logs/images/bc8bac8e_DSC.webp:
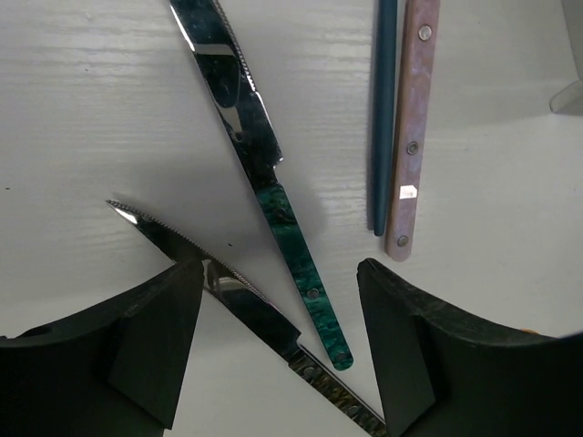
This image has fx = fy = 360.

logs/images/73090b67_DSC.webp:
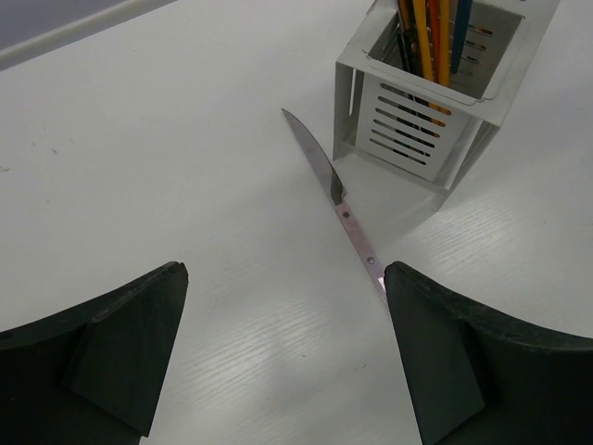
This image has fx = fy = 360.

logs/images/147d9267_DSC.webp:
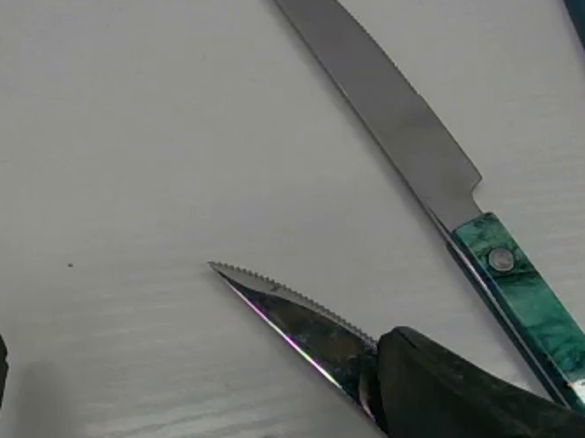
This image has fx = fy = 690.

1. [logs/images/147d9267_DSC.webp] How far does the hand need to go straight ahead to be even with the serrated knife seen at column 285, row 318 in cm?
1.3 centimeters.
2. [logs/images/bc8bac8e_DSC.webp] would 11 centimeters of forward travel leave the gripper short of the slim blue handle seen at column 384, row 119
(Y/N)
N
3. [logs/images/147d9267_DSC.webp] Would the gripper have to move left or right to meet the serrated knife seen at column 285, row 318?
Right, no doubt.
